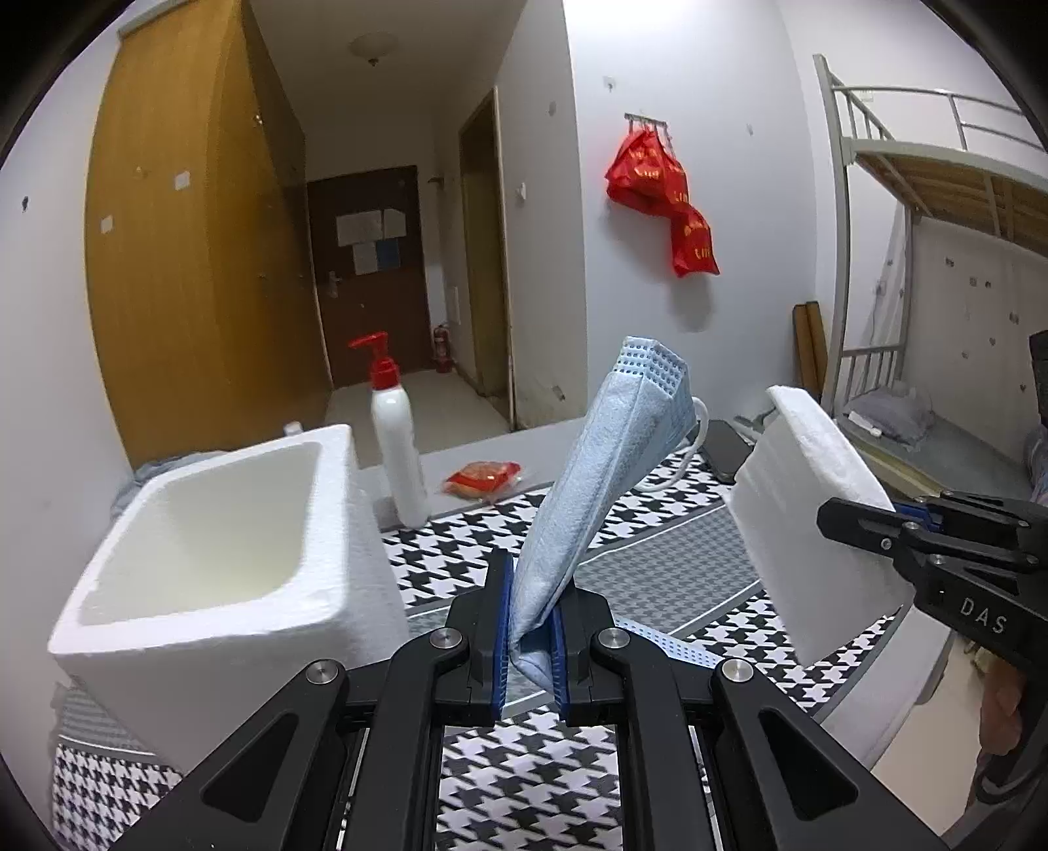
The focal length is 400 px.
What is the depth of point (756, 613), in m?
0.27
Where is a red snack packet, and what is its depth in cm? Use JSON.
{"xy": [482, 478], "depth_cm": 45.2}
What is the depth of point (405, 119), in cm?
266.8
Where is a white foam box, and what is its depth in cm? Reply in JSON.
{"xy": [217, 557], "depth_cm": 22.7}
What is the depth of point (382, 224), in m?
3.09
